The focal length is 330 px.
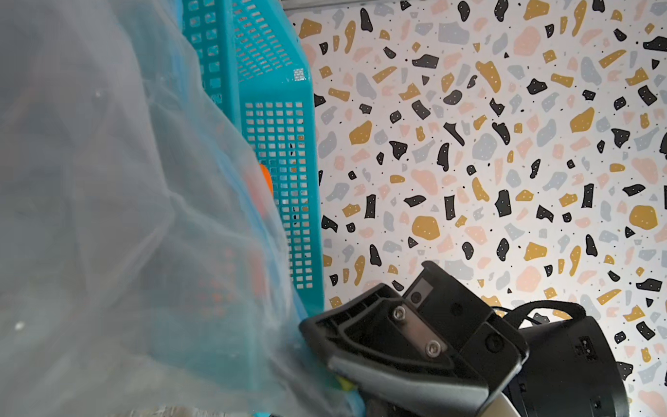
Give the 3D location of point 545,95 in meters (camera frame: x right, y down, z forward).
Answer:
(0.459, -0.227, 0.681)

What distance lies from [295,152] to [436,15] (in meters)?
0.469

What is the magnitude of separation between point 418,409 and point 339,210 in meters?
0.652

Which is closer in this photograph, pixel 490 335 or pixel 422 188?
pixel 490 335

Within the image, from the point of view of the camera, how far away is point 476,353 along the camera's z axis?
0.133 metres

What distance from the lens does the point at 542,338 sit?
0.192 meters

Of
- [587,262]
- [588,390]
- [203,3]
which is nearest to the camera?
[588,390]

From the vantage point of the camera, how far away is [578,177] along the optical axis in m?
0.669

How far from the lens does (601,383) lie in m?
0.164

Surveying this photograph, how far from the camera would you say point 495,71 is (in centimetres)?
69.9

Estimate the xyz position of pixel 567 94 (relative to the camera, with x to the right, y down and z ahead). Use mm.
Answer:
(504, -229, 672)

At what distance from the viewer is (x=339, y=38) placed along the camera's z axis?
2.490ft

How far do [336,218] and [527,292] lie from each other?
458 millimetres

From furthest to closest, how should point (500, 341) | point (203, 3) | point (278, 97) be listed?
point (278, 97), point (203, 3), point (500, 341)

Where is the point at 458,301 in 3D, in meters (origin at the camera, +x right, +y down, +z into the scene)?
(0.062, 0.043, 0.153)

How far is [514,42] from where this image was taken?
69.0 cm

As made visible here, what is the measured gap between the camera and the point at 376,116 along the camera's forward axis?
74.7 centimetres

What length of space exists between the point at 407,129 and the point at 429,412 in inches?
26.68

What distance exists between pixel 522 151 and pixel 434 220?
0.239 m

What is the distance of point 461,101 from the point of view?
71.3 centimetres

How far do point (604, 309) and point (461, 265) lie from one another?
12.74 inches

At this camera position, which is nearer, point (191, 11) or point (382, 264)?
point (191, 11)

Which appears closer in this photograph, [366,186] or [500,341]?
[500,341]
